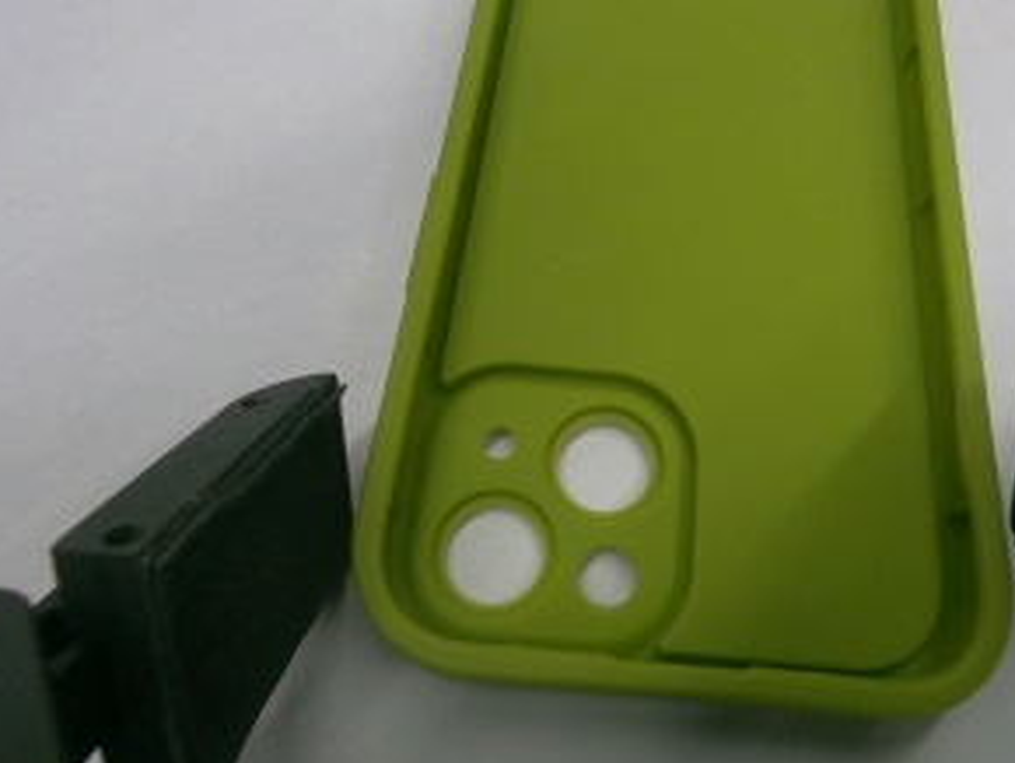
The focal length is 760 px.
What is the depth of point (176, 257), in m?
0.11
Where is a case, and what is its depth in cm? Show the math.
Position in the image: (701, 292)
Endpoints: (400, 329), (974, 329)
Span in pixels = 974 − 400 = 574 px
True span ≈ 7.9 cm
Distance from the camera = focal length × true span / span in pixels = 760 × 7.9 / 574 = 10.5 cm
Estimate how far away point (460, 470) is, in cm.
10.2
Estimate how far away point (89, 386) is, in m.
0.10
